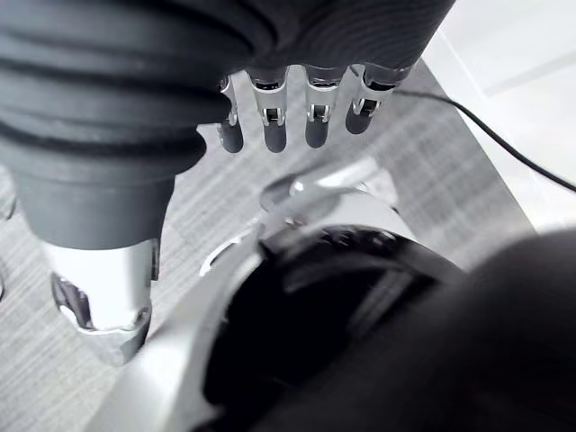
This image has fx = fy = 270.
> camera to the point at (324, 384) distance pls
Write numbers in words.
six centimetres
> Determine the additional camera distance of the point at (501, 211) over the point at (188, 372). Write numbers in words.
fifty-three centimetres
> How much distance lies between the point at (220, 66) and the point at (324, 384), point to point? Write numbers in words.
seven centimetres
